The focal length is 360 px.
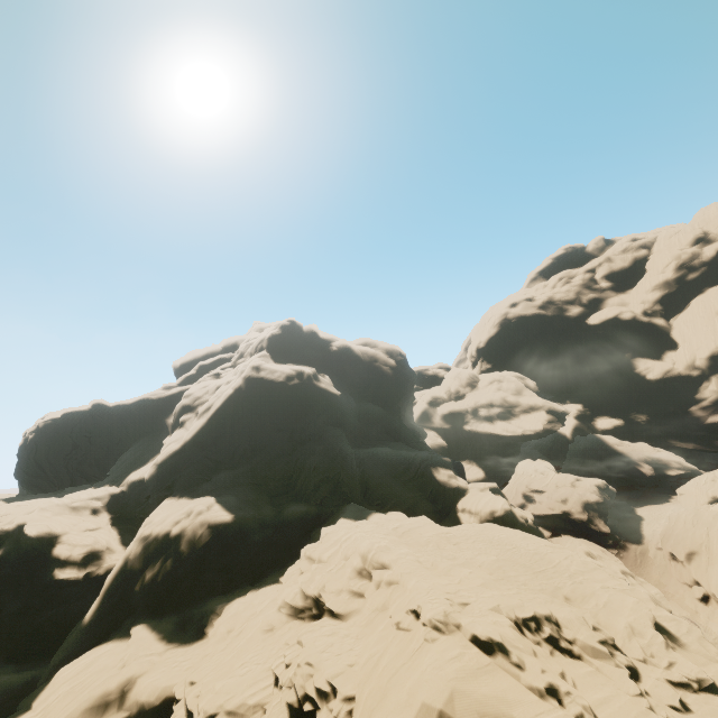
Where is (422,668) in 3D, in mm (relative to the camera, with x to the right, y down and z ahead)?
(2733, 13324, 15477)

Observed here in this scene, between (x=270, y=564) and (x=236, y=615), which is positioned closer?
(x=236, y=615)

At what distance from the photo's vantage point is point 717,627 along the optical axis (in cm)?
3384

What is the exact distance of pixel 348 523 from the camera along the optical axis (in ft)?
105

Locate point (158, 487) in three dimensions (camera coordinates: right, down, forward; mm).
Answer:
(-21790, 13977, 39062)

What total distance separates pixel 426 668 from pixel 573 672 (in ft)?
26.0

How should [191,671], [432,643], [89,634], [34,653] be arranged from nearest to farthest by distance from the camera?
[432,643], [191,671], [89,634], [34,653]

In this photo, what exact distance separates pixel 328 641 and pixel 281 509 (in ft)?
65.6

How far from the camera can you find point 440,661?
1566cm

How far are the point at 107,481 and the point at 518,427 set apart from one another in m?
72.3

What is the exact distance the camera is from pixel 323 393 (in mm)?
50375

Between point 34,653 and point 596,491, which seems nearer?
point 34,653

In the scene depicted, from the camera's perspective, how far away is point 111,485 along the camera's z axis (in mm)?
42312

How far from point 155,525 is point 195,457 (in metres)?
10.2

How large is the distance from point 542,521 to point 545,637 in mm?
41936

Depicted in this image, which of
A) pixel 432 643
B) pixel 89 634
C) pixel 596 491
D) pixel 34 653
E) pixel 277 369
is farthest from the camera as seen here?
pixel 596 491

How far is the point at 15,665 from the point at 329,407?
120 ft

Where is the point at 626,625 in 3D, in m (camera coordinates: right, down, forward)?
(15.73, 15.67, 21.11)

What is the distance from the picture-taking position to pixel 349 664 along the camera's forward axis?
17.7 meters

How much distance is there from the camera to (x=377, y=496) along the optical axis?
44188mm

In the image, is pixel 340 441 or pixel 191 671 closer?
pixel 191 671

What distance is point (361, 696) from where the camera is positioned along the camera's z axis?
15836 mm

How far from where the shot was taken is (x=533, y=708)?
14.3 meters
